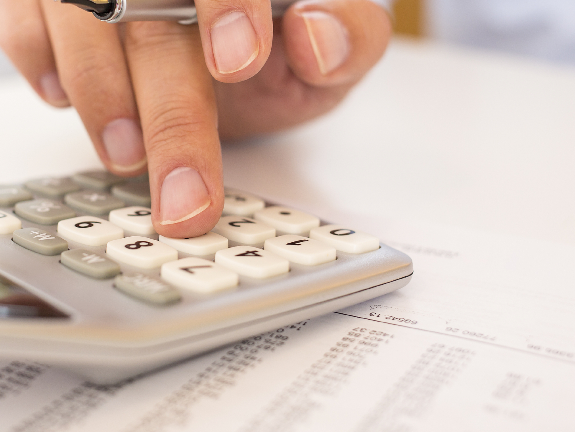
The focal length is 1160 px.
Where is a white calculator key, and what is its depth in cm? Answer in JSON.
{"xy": [198, 276], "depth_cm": 22.9}
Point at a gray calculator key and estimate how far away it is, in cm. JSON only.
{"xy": [147, 289], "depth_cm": 22.1}
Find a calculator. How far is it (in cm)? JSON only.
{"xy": [62, 267], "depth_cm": 23.7}
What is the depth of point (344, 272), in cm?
24.2
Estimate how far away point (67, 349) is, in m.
0.201
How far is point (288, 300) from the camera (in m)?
0.229
